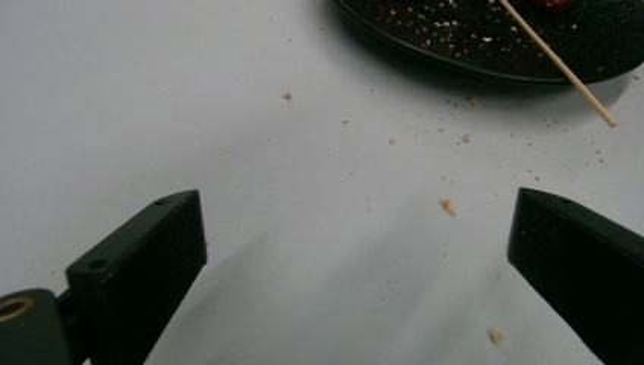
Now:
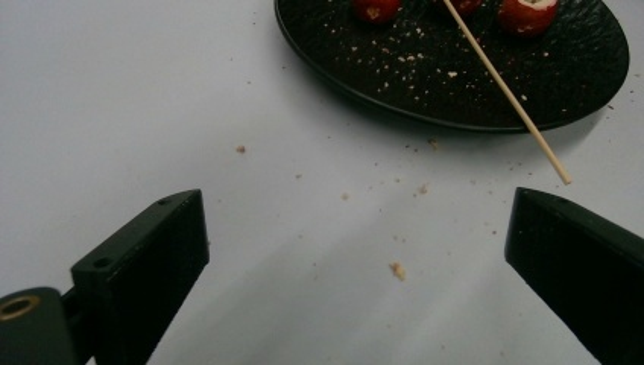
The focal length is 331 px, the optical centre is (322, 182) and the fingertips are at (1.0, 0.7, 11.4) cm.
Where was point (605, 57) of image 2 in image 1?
[632, 28]
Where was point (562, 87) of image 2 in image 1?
[594, 52]
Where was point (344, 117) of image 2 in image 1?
[385, 74]
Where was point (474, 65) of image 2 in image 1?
[507, 33]
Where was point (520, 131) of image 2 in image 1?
[561, 83]
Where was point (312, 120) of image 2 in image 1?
[353, 75]
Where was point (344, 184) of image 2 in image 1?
[389, 131]
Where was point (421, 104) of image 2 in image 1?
[462, 58]
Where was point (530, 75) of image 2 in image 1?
[561, 43]
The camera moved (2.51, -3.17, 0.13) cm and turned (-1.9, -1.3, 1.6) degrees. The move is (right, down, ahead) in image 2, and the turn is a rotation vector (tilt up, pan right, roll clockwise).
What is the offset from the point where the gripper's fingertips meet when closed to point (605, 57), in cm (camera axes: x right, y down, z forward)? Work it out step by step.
Match in image 1: (632, 28)
Lens distortion: small
Corrected for the turn = (632, 28) rotated by (1.9, 1.3, -1.6) degrees = (647, 2)
Parallax in y = 2 - 57 = -55 px
Pixels from centre = 2 - 182 = -180 px
Depth = (focal length × move down - pixels from centre × move ahead) / parallax = (331 × (-3.17) - (-180) × 0.13) / (-55) = (-1049.27 - (-23.4)) / (-55) = -1025.87 / (-55) = 18.7 cm
Right of the camera ≈ 16.2 cm
Down from the camera ≈ -7.2 cm
From the fingertips = (right, down, depth) - fingertips = (16.2, -7.2, 18.7) - (1.0, 0.7, 11.4) = (15.2, -7.9, 7.3) cm
Between the fingers? no
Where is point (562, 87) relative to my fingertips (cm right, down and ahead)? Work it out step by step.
Match in image 1: (594, 52)
Lens distortion: small
Corrected for the turn = (594, 52) rotated by (1.9, 1.3, -1.6) degrees = (607, 29)
Parallax in y = 29 - 87 = -58 px
Pixels from centre = 29 - 182 = -153 px
Depth = (focal length × move down - pixels from centre × move ahead) / parallax = (331 × (-3.17) - (-153) × 0.13) / (-58) = (-1049.27 - (-19.89)) / (-58) = -1029.38 / (-58) = 17.7 cm
Right of the camera ≈ 13.0 cm
Down from the camera ≈ -5.2 cm
From the fingertips = (right, down, depth) - fingertips = (13.0, -5.2, 17.7) - (1.0, 0.7, 11.4) = (12.0, -5.9, 6.3) cm
Between the fingers? no
